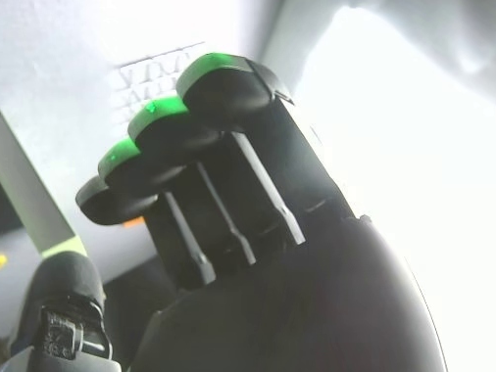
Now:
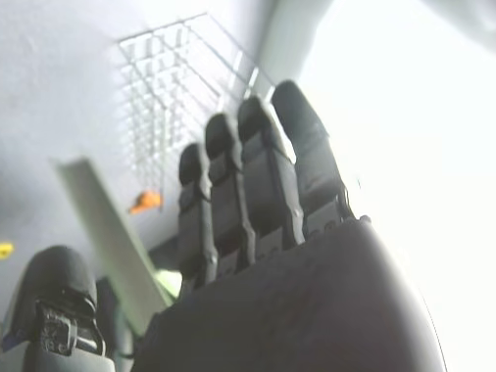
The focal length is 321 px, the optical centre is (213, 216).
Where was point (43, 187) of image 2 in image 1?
hidden
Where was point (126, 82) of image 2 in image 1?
[125, 104]
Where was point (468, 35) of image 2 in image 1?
[450, 73]
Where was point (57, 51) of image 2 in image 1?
[59, 75]
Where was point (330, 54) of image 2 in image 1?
[322, 82]
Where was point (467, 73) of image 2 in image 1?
[449, 108]
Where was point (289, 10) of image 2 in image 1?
[284, 39]
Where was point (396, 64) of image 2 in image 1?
[384, 95]
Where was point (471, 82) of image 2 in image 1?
[453, 116]
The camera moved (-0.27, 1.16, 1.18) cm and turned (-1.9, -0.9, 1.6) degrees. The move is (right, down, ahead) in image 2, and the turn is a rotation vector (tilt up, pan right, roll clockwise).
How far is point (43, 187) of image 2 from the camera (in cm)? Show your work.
Same point in image 1: hidden, so can't triangulate
Depth by eye ≈ 47.4 cm
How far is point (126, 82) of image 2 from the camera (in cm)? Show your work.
Same point in image 1: (125, 104)
Lens distortion: small
With the camera's turn undone = (125, 104) rotated by (1.9, 0.9, -1.6) degrees = (126, 95)
Parallax in y = 95 - 82 = 13 px
Pixels from centre = 95 - 216 = -121 px
Depth = (focal length * move down - pixels from centre * move ahead) / parallax = (321 * 1.16 - (-121) * 1.18) / 13 = (372.36 - (-142.78)) / 13 = 515.14 / 13 = 39.6 cm
